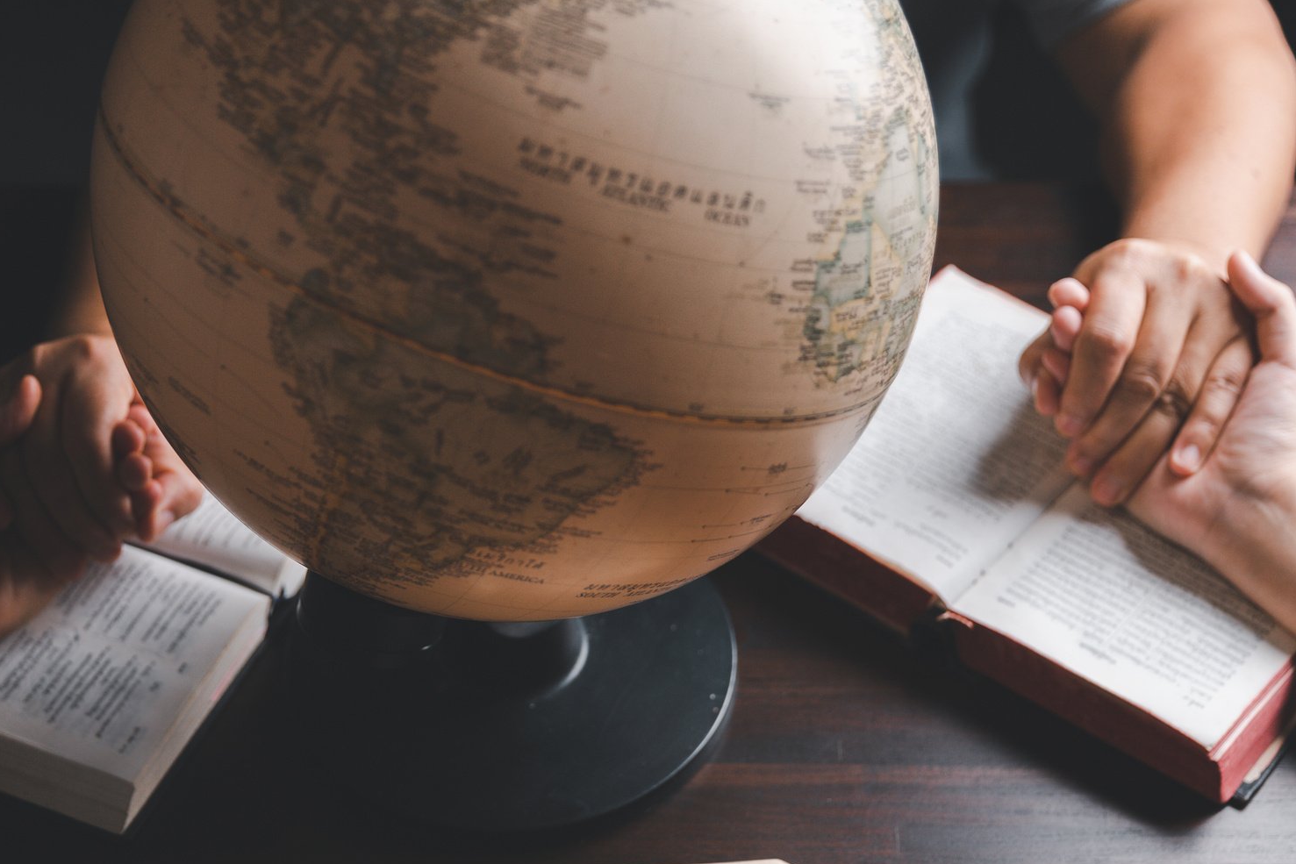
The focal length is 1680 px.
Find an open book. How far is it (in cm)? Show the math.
Pixel: (1053, 560)
Opposite edges: (871, 421), (1284, 736)
Size in pixels = √((1284 − 871)² + (736 − 421)²) = 519 px
True size ≈ 20.1 cm
Depth = focal length × true size / size in pixels = 1680 × 20.1 / 519 = 65.1 cm
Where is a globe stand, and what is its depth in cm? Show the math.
Pixel: (511, 704)
Opposite edges: (297, 704), (729, 704)
Size in pixels = 729 − 297 = 432 px
True size ≈ 15.9 cm
Depth = focal length × true size / size in pixels = 1680 × 15.9 / 432 = 61.8 cm
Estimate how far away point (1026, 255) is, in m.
0.783
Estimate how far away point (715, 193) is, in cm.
41.5
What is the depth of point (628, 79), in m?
0.407
